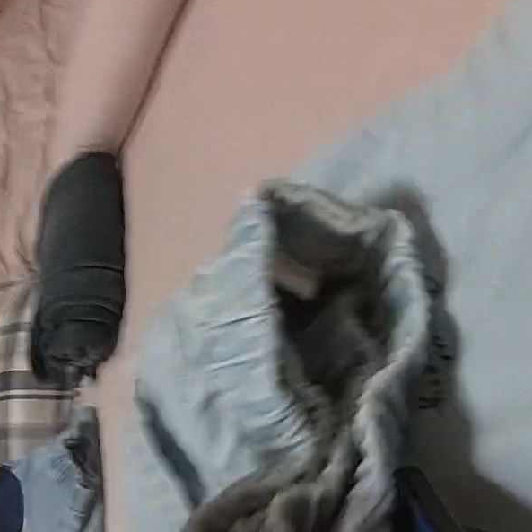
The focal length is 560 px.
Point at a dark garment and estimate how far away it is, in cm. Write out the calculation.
Position in the image: (81, 218)
Edge pixels: (36, 266), (123, 270)
Size in pixels = sqrt((123 - 36)^2 + (270 - 266)^2) = 87 px
Physical size ≈ 8.4 cm
Depth = focal length * physical size / size in pixels = 560 * 8.4 / 87 = 54.1 cm
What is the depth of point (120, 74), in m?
0.49
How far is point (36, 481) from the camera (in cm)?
59.5
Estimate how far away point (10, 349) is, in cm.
76.1
